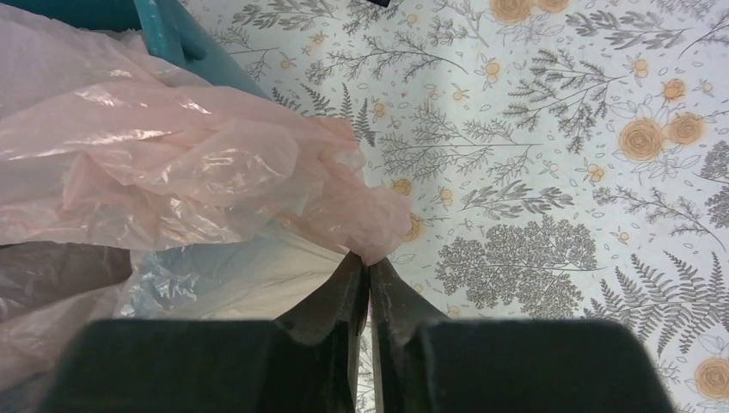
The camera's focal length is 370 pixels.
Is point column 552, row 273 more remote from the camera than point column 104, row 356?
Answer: Yes
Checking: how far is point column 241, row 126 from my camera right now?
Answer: 137mm
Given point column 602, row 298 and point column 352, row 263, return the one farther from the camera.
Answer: Point column 602, row 298
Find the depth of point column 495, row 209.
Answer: 365mm
